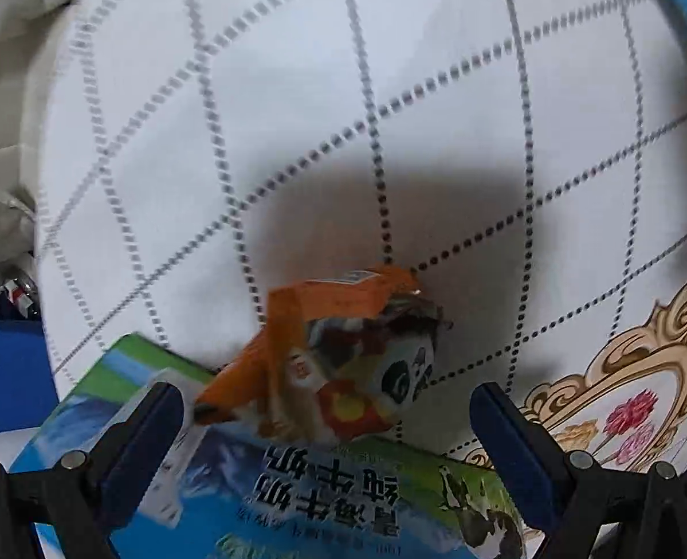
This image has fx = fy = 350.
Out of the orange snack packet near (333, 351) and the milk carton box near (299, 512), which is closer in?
The orange snack packet
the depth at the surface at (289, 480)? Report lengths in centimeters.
12.5 cm
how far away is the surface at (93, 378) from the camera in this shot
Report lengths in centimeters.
12.4 cm
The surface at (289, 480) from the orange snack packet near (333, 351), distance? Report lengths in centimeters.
7.3 cm
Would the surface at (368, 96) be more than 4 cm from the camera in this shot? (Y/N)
Y
